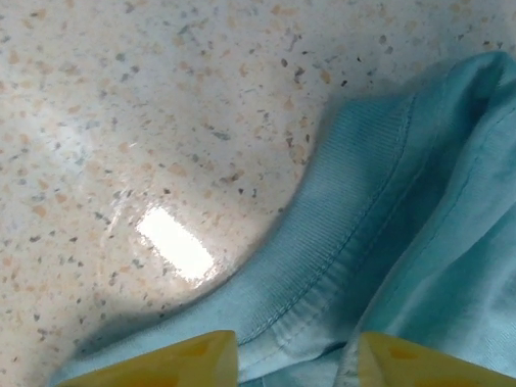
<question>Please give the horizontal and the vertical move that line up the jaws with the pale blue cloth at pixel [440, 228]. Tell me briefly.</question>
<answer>Jog 35mm to the right and 24mm up.</answer>
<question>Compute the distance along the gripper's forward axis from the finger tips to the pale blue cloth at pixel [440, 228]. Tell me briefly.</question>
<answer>Still 18mm.</answer>
